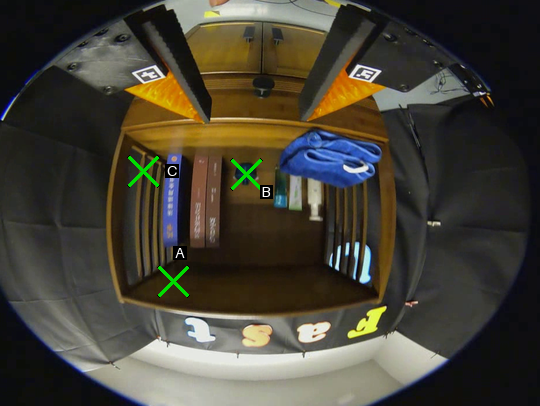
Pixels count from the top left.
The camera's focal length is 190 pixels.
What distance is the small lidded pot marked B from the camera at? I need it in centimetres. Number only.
51.3
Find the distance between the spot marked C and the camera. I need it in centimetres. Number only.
35.7
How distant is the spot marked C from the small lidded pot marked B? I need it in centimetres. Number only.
27.0
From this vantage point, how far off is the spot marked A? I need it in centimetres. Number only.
39.1
